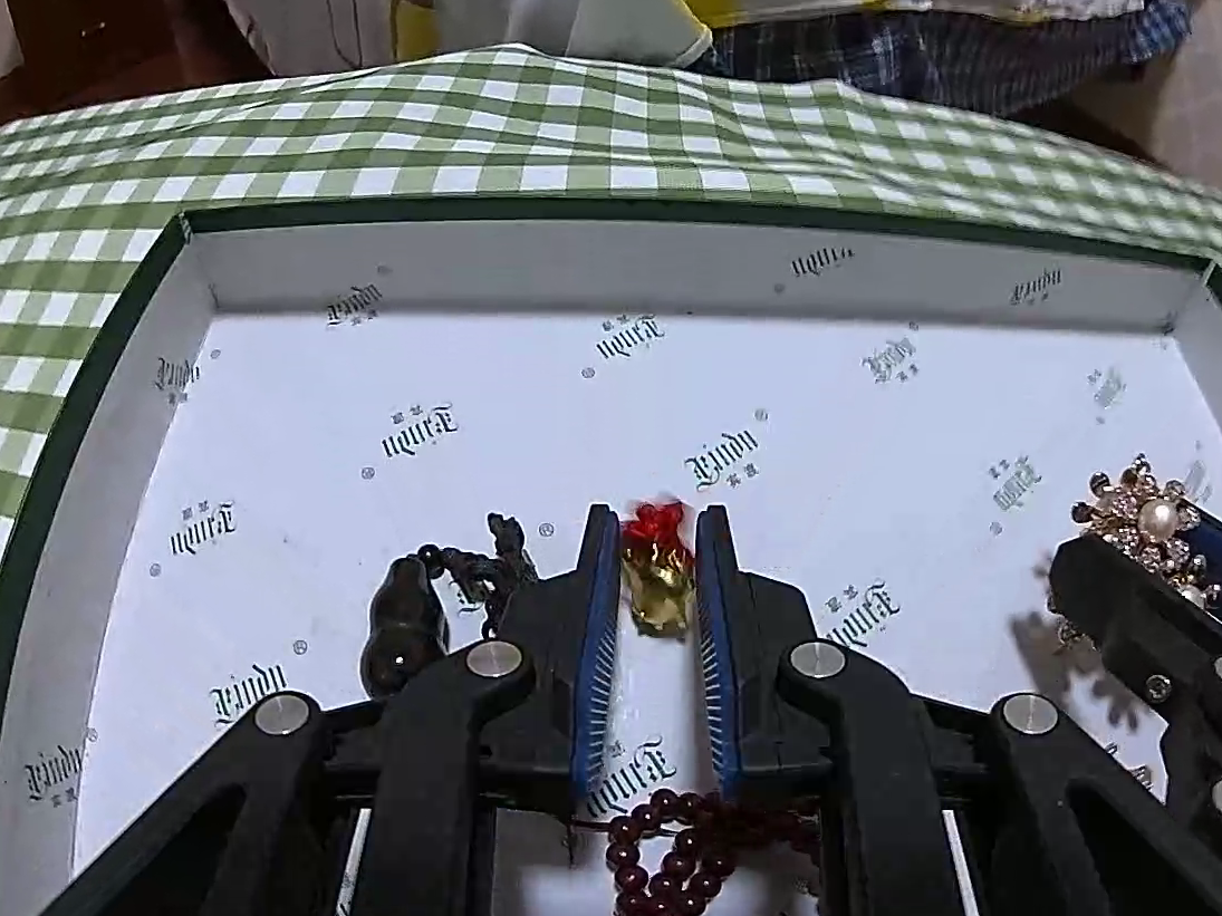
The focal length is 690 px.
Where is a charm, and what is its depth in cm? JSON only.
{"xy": [655, 562], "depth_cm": 13.0}
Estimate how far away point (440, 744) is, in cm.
6.2
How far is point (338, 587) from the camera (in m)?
0.12
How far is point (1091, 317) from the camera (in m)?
0.19
